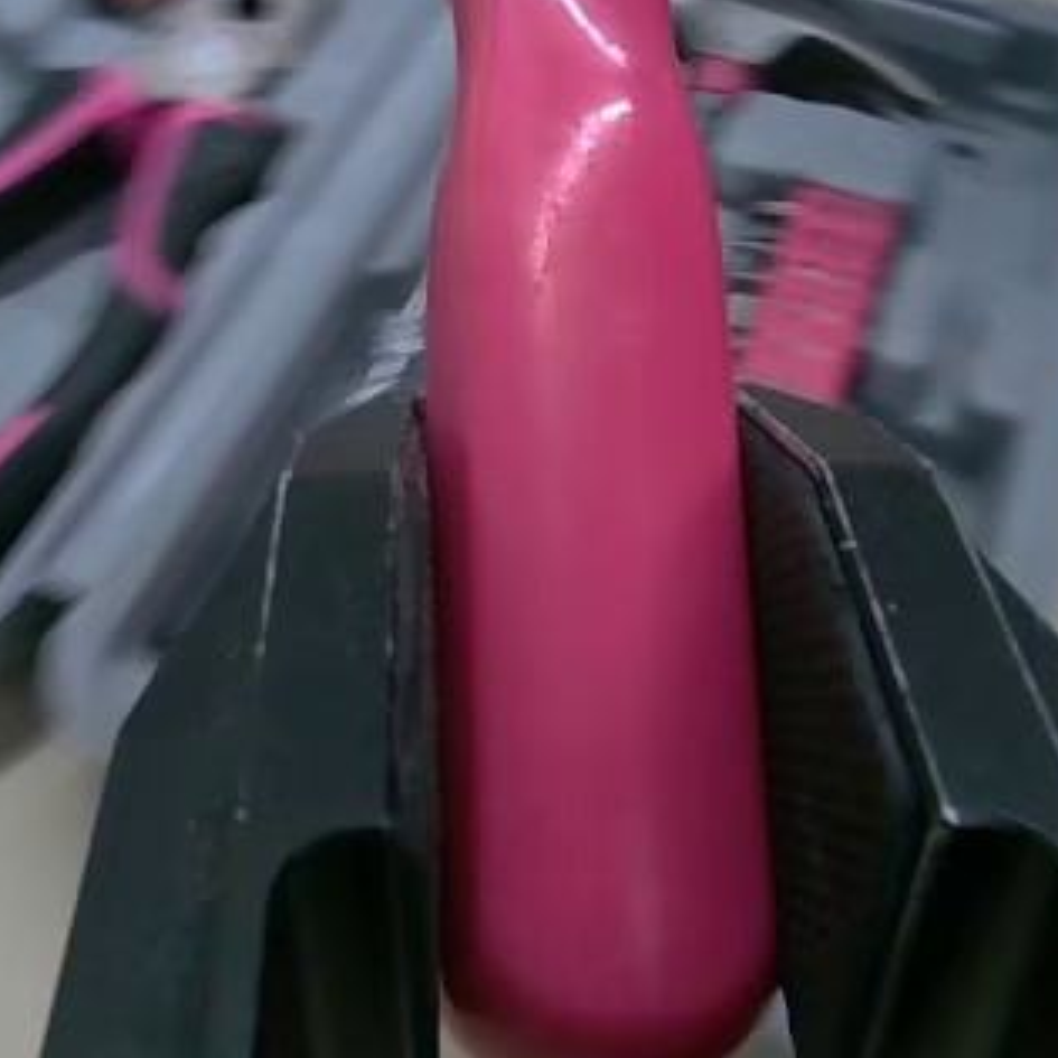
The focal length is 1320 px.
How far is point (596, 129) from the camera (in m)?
0.091
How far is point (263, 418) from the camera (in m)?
0.189
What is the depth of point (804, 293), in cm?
20.7
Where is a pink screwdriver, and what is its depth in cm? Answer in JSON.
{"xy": [609, 908], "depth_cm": 7.0}
